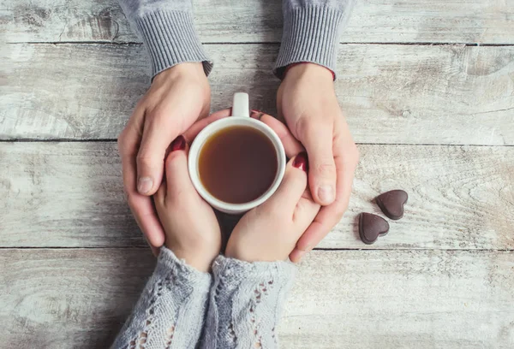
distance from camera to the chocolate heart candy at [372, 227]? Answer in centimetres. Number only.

60.6

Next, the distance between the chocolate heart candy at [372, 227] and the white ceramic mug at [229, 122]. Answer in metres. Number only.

0.164

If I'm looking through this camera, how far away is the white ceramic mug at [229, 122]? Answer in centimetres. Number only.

56.0

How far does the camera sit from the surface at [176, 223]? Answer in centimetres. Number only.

55.3

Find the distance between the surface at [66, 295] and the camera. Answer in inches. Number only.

23.9

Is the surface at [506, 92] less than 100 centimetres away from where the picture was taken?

yes

